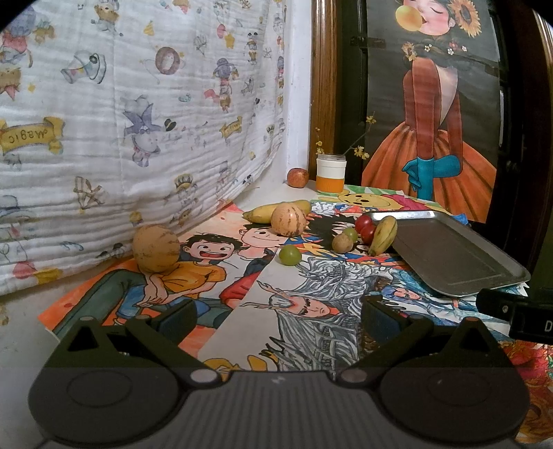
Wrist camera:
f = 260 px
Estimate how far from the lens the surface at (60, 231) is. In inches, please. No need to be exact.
6 in
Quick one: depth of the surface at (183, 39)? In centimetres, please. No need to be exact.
21 cm
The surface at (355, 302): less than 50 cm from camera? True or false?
True
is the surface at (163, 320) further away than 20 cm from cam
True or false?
False
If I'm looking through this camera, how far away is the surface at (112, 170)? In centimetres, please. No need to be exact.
19 cm
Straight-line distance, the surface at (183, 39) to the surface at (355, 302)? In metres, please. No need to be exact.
0.34 m
